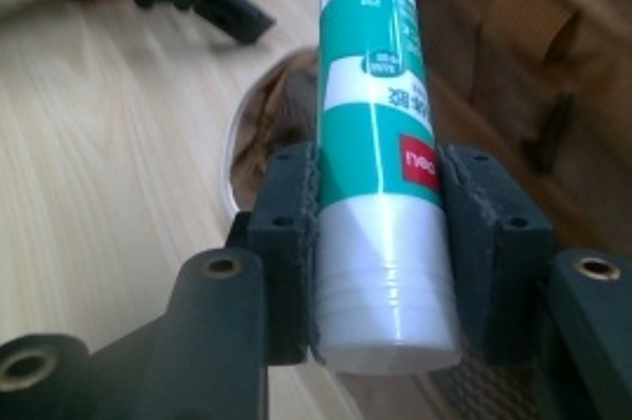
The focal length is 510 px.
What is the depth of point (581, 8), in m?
0.14
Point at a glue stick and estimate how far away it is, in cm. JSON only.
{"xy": [384, 296], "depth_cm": 8.2}
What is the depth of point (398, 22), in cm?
13.6
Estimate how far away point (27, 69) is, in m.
0.29
